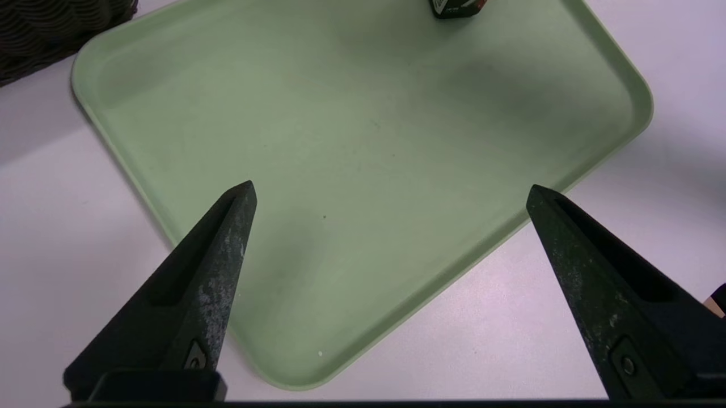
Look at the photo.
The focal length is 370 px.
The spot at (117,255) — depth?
8.9 inches
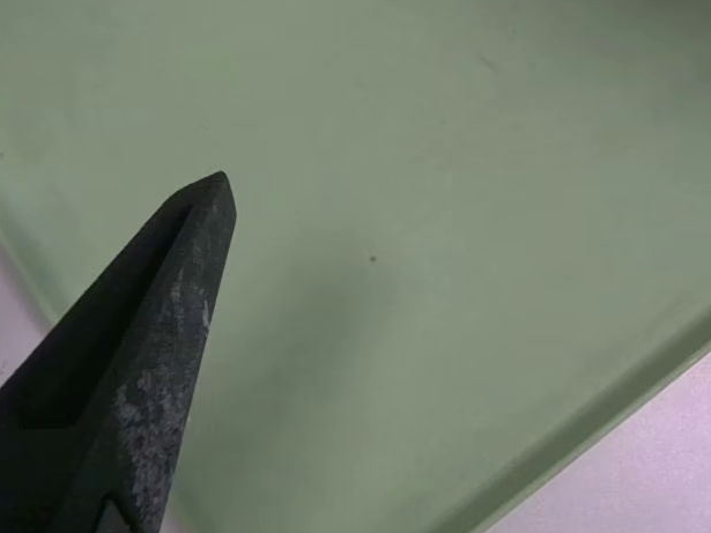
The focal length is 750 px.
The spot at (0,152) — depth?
9.5 inches
